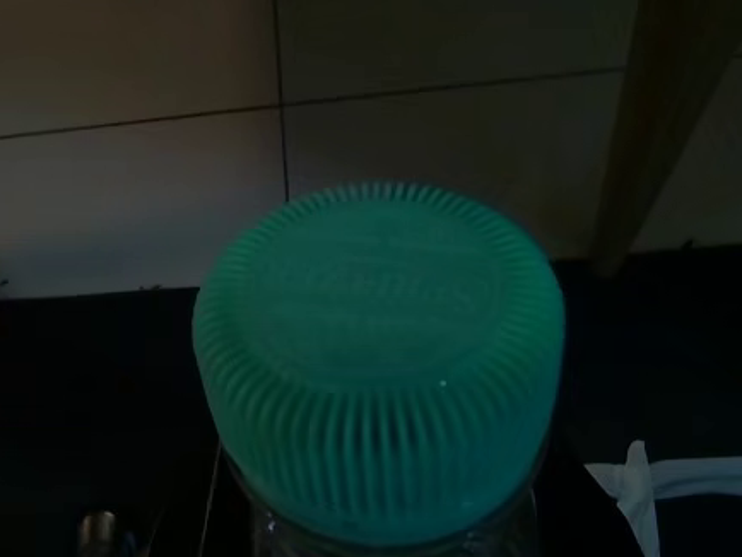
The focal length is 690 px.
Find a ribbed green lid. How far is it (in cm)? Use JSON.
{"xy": [380, 328], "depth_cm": 6.5}
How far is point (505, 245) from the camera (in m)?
0.072
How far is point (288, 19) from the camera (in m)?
0.693
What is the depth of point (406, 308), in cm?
6.7
